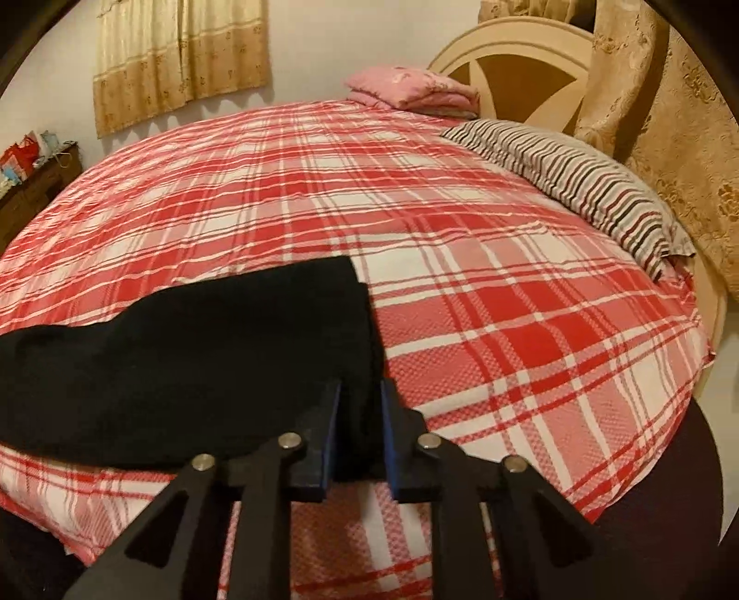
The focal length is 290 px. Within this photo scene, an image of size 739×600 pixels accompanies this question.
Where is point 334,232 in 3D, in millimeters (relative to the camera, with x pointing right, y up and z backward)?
(-24, 76, -254)

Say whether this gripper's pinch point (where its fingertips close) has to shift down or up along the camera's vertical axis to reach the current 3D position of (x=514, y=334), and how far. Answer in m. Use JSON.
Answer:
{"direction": "up", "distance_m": 0.025}

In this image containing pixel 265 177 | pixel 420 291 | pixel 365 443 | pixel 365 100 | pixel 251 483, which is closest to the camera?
pixel 251 483

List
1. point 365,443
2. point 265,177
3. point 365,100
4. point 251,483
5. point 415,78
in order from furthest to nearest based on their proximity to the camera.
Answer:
1. point 365,100
2. point 415,78
3. point 265,177
4. point 365,443
5. point 251,483

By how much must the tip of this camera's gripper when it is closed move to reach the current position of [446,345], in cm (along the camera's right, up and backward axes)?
(4.5, 2.0, -1.6)

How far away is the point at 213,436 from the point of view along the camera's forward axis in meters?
0.110

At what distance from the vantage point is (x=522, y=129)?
0.458 metres

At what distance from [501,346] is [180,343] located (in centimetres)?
18.6

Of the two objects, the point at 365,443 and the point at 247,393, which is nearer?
the point at 365,443

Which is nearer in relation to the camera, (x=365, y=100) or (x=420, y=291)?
(x=420, y=291)

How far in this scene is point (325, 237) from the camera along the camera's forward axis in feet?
0.812

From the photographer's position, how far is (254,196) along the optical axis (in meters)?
0.343

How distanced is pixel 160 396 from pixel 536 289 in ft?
0.822

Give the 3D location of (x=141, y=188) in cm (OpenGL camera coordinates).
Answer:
(-45.3, 26.3, -41.1)

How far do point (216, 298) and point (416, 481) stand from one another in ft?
0.502

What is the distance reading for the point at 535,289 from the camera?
6.93 inches

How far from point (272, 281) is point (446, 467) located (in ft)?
0.466

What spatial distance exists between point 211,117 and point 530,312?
94.32 inches

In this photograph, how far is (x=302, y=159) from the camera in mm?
441

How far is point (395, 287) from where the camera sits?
187 mm

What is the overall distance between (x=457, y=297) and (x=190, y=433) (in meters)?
0.173

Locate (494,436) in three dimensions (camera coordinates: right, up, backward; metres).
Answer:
(0.060, -0.054, -0.107)

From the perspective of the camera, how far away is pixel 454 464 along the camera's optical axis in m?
0.065

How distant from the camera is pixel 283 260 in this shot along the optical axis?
0.222 m

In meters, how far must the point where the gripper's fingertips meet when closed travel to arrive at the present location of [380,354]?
0.022

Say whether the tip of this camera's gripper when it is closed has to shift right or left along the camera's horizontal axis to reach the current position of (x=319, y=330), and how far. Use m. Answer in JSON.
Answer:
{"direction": "left", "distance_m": 0.022}
